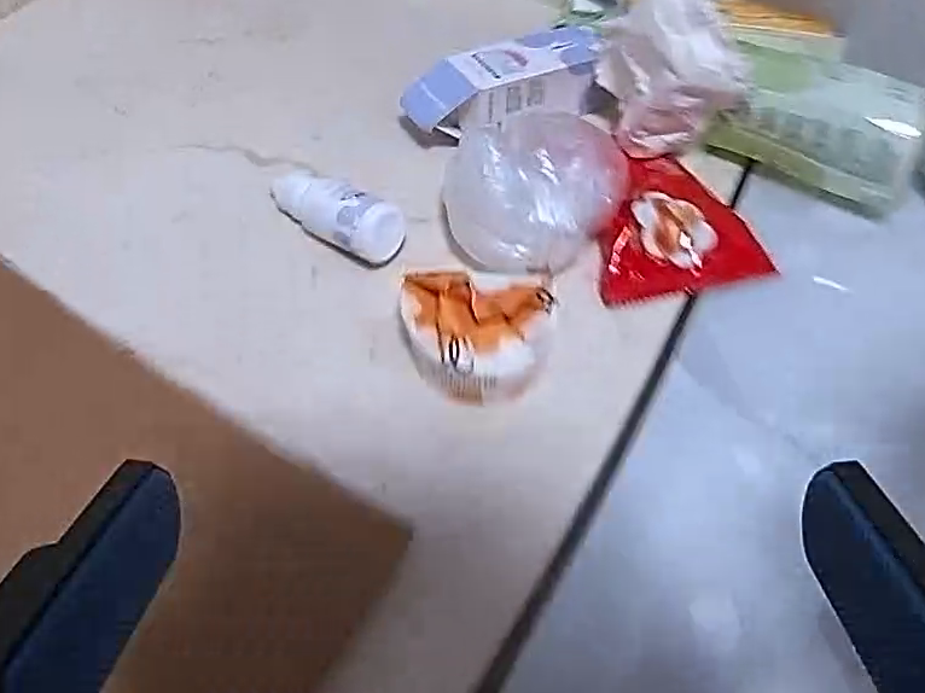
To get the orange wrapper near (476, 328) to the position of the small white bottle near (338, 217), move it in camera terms 5.6 cm to the left, 4.1 cm up and 3.9 cm forward.
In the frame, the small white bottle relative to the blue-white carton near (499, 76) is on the left.
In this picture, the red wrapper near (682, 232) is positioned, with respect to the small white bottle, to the right.
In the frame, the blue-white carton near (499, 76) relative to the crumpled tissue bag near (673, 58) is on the left.
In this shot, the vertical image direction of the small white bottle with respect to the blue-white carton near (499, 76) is down.
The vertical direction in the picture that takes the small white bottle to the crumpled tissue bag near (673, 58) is up.
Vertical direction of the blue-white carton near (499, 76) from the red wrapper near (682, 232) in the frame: up
